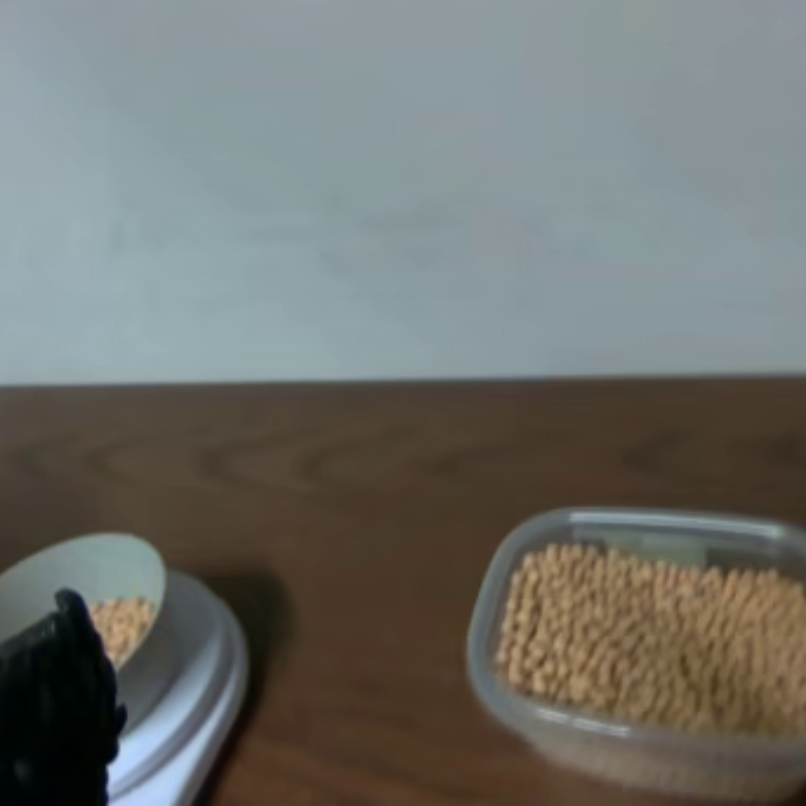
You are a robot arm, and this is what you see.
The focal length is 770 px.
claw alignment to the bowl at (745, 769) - Right by 10.1 centimeters and down by 17.0 centimeters.
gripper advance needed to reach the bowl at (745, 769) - 11.8 centimeters.
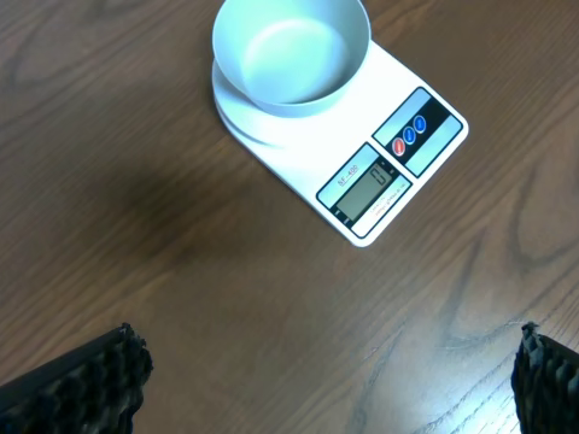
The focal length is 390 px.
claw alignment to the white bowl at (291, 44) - Left by 3.7 centimeters and up by 5.8 centimeters.
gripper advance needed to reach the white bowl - 30.5 centimeters.
